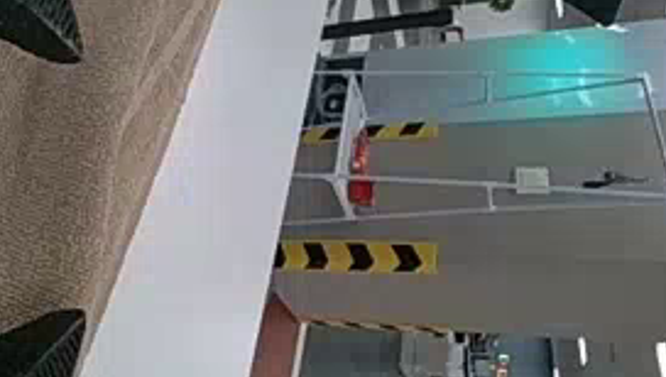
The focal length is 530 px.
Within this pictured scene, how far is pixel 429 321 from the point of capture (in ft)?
8.616

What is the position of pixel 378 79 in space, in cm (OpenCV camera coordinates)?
(22.1, -54.6, 268.9)

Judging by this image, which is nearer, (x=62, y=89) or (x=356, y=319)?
(x=62, y=89)

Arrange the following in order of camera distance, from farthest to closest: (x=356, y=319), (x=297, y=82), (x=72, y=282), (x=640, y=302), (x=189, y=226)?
1. (x=356, y=319)
2. (x=640, y=302)
3. (x=297, y=82)
4. (x=189, y=226)
5. (x=72, y=282)

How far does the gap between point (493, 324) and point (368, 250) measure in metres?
0.789

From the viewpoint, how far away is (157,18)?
270mm

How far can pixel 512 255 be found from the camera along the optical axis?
202.2cm

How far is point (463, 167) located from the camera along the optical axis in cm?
228.8

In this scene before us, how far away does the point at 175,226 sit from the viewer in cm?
33.0

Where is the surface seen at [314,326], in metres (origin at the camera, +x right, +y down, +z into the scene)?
(-0.121, 0.865, 3.334)

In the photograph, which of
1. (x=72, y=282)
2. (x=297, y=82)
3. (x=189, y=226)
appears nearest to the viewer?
(x=72, y=282)

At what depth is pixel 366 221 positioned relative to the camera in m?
2.214

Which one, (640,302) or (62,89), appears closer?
(62,89)

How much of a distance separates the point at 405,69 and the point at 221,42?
7.960ft

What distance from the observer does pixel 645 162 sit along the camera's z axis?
210.7cm

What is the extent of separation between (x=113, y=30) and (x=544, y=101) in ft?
7.825

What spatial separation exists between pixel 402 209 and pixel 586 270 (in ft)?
2.300

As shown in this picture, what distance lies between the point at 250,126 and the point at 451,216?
1.797m

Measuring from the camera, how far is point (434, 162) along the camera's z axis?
2.342 m

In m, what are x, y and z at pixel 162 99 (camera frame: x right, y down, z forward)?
(-0.098, -0.051, 0.299)

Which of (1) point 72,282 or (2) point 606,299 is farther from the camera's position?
(2) point 606,299

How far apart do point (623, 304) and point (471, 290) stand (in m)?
0.577

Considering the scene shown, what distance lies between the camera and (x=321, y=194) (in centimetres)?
234.0
